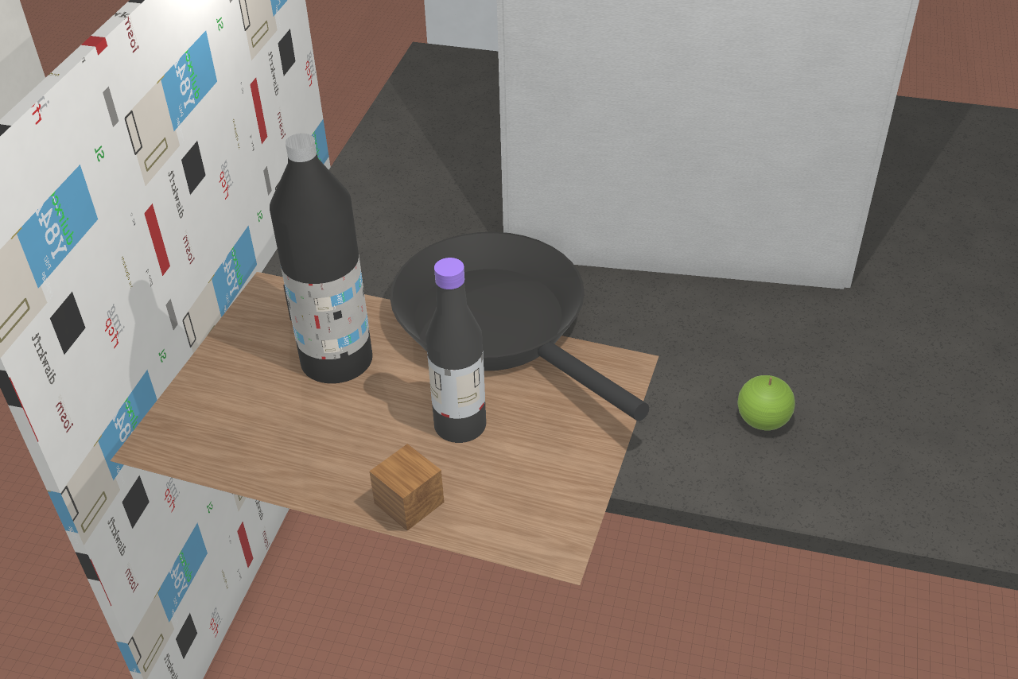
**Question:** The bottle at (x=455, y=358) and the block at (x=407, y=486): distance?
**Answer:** 14 centimeters

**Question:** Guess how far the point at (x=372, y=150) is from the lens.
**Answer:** 173 centimeters

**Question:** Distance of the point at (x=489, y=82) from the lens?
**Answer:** 187 centimeters

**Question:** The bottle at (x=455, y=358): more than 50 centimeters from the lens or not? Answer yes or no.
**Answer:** Yes

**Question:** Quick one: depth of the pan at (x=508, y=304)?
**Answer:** 145 centimeters

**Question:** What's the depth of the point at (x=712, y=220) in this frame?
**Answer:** 143 centimeters

